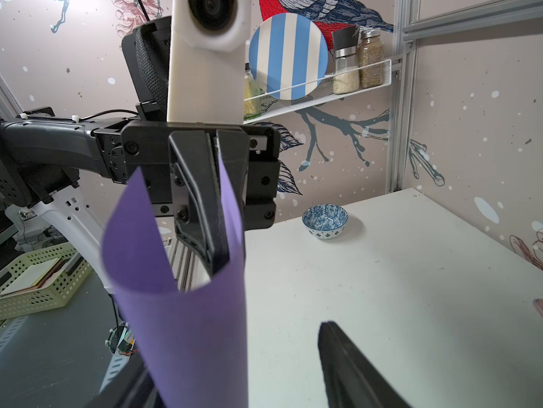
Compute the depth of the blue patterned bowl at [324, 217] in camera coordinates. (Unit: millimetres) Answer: About 675 mm.
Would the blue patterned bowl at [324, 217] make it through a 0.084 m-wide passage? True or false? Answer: false
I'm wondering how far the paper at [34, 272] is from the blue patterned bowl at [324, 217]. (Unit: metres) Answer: Roughly 0.968 m in a straight line.
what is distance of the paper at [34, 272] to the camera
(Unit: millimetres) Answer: Roughly 770 mm from the viewpoint.
